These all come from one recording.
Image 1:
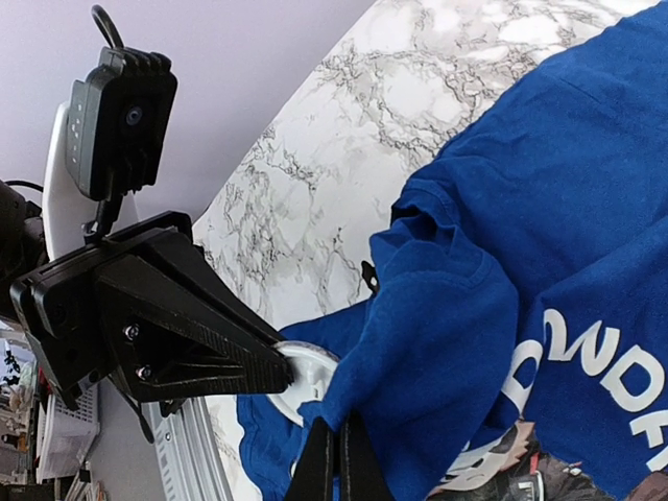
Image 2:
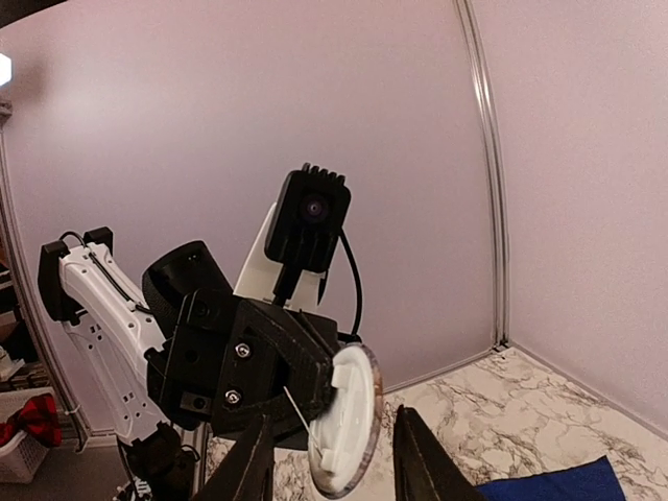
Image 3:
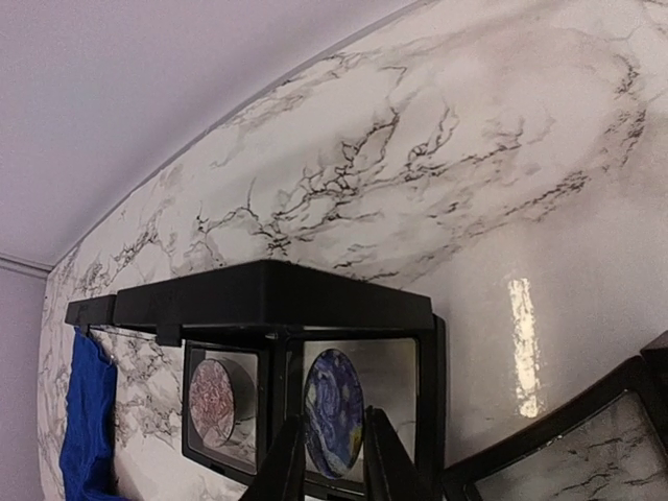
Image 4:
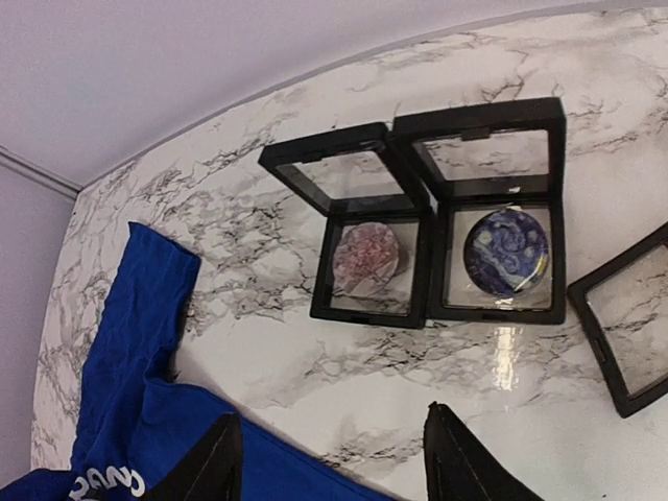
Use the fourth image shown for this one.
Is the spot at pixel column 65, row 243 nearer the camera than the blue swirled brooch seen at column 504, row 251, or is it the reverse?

blue swirled brooch seen at column 504, row 251

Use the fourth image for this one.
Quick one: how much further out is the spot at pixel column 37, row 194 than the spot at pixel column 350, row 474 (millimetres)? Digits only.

441

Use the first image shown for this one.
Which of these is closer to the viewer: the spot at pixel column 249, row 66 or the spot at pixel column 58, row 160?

spot at pixel column 58, row 160

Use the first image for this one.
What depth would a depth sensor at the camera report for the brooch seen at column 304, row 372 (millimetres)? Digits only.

118

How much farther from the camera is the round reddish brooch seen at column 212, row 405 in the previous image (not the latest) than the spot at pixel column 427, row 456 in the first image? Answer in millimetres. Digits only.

58

